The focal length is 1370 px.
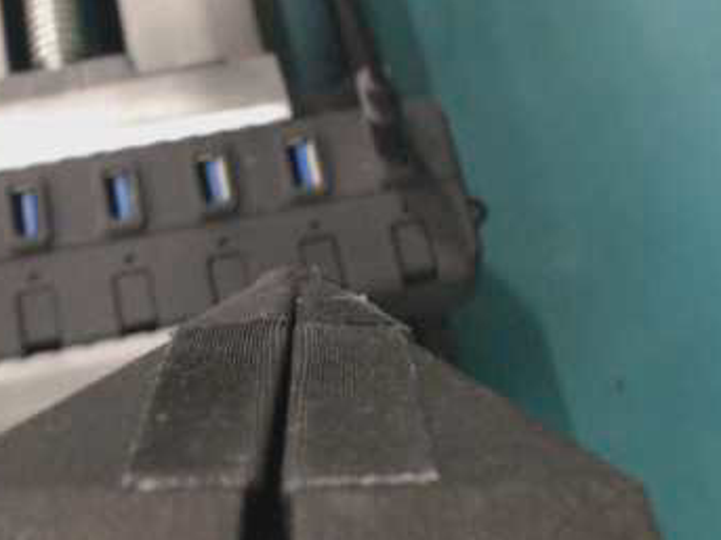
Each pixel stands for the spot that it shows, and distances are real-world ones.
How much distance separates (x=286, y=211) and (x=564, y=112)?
0.11 meters

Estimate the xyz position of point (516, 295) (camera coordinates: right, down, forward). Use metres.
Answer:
(0.040, 0.006, 0.351)

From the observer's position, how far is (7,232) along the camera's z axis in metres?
0.29

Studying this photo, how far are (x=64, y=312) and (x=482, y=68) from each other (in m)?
0.15

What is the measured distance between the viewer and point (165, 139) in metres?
0.31

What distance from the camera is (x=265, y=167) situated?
303 mm

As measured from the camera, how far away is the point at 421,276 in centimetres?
29.7

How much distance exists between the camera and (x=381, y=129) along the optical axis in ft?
0.93

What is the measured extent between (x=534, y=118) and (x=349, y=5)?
132mm

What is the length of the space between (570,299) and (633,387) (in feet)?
0.09

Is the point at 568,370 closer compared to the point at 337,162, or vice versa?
the point at 337,162

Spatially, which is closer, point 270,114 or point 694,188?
point 270,114

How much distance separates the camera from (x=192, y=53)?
1.136 ft

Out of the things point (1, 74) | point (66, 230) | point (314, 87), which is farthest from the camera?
point (314, 87)

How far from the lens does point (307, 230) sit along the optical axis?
29.7 cm

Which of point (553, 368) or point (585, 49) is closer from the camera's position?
point (553, 368)

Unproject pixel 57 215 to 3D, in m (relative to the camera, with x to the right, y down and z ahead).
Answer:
(-0.066, -0.012, 0.297)

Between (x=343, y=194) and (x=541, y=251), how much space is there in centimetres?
7.6

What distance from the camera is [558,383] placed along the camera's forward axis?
1.122 feet

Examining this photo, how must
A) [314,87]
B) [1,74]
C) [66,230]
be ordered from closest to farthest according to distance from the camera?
[66,230] < [1,74] < [314,87]

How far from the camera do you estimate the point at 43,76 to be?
12.66 inches

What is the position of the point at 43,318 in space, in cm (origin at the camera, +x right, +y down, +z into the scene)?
(-6.7, 1.0, 28.7)

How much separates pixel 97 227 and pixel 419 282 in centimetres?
7.1
